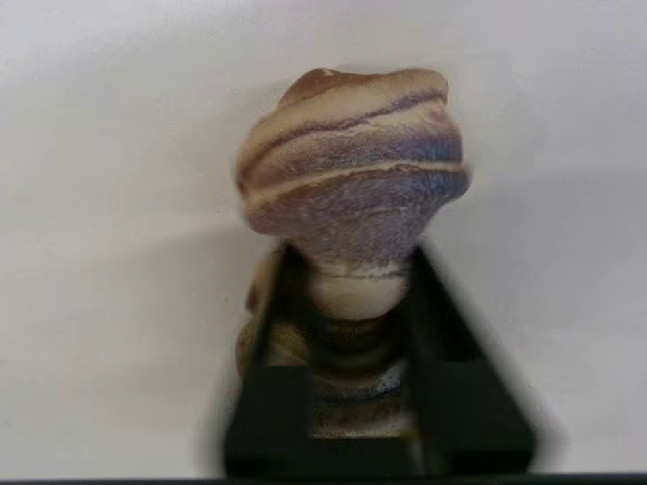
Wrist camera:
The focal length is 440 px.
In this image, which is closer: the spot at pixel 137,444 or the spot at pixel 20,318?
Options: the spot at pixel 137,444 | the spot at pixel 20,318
the spot at pixel 20,318
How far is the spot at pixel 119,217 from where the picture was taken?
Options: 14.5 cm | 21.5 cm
14.5 cm
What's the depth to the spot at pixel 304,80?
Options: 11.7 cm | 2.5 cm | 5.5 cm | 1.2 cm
11.7 cm
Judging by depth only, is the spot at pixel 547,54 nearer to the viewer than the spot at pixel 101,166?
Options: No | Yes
Yes
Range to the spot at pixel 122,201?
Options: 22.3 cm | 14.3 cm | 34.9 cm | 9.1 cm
14.3 cm
